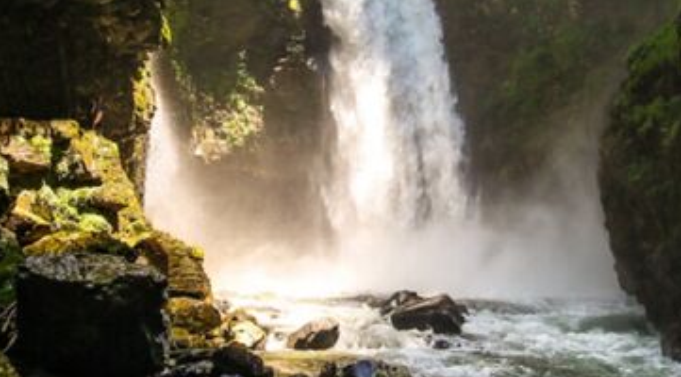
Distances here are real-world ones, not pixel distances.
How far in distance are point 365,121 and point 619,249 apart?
12042mm

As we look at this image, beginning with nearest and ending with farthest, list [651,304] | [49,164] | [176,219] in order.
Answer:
[49,164] → [651,304] → [176,219]

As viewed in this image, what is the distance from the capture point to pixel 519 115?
24818 millimetres

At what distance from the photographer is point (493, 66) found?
26351 mm

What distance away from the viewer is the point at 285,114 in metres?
25.6

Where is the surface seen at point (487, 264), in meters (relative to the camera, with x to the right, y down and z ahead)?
(4.65, 2.35, 24.72)

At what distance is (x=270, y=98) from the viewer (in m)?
25.3

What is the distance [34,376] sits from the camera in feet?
22.9

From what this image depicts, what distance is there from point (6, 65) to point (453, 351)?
895 centimetres

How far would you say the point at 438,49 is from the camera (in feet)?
91.1

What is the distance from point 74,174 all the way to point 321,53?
14693mm

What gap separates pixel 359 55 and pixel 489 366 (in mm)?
16711

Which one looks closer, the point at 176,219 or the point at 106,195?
the point at 106,195

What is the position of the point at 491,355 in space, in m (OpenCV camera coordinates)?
(2.49, 2.70, 13.01)

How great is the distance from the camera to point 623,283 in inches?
691

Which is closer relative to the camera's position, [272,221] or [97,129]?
[97,129]

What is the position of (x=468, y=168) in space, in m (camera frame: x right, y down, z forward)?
(4.38, -0.70, 26.48)

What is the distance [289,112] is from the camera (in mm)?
25632

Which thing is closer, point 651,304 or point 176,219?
point 651,304

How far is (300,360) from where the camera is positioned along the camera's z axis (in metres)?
11.6

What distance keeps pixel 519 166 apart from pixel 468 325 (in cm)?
989

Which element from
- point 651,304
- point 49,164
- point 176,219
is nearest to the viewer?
point 49,164

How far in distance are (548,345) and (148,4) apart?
33.3 ft
